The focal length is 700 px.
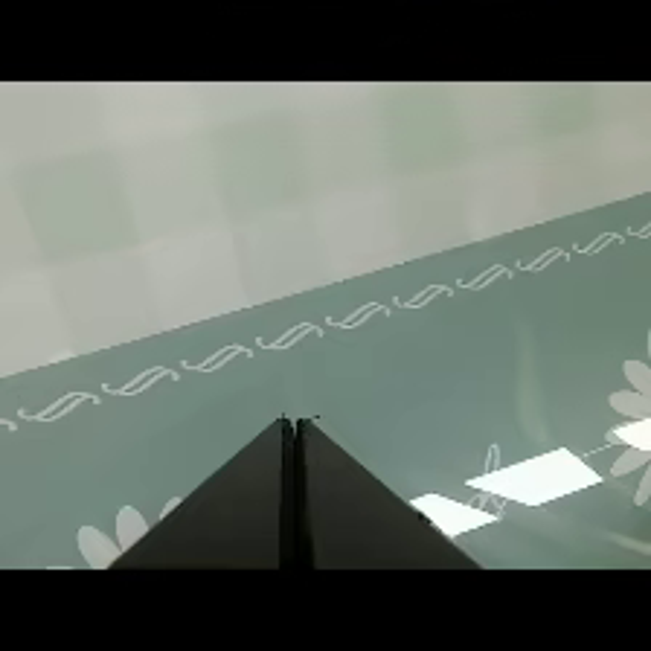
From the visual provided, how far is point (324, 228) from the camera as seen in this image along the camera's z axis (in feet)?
1.060

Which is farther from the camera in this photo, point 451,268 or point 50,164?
point 451,268

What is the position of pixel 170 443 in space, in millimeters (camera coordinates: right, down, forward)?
(-60, 48, 313)

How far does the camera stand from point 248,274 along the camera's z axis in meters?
0.315

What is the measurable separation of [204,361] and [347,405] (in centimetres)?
7.4

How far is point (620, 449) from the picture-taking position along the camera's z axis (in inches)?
15.75

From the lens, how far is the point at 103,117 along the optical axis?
0.285 m

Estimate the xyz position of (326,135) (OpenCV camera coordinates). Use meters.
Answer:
(0.011, -0.092, 0.317)

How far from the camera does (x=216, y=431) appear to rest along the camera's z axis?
320 mm

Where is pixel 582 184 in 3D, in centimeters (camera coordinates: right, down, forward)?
(14.6, -8.0, 36.6)

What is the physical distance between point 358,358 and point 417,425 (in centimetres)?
4.9

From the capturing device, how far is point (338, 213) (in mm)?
325

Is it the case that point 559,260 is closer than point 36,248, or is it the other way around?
point 36,248

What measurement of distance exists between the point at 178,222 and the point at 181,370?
65 mm

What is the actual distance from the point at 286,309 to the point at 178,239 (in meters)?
0.058

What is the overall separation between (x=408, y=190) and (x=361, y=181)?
2.4 centimetres

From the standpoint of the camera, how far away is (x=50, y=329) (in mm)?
290

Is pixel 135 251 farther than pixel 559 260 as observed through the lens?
No

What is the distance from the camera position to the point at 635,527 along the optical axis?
16.29 inches

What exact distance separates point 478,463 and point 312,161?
179 mm

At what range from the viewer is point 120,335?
0.300m
